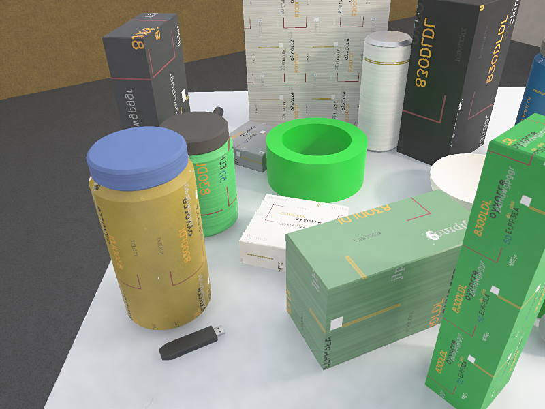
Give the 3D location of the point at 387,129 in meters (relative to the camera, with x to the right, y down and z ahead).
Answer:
(0.137, -0.089, 0.555)

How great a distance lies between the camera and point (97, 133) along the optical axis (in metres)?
2.593

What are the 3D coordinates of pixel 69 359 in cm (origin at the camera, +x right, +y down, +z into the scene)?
(-14.7, 11.2, 33.8)

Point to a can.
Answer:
(383,88)

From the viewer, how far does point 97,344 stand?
1.142ft

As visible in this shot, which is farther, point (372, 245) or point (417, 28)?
point (417, 28)

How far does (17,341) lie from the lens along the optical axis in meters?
1.423

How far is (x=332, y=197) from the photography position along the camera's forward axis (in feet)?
1.600

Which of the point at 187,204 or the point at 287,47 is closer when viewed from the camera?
the point at 187,204

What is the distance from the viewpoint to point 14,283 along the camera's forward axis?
1.628 metres

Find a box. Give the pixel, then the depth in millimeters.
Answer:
(373, 275), 290 millimeters

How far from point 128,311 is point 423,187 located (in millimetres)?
331

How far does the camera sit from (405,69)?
520 mm

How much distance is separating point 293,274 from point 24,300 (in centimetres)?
151.6

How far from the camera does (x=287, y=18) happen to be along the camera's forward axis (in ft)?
1.794

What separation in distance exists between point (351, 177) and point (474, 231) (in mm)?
255

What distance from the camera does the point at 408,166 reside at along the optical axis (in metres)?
0.548

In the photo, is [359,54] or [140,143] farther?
[359,54]

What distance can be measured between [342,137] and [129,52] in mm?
244

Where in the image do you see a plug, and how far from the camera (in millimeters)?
(191, 342), 340 millimeters
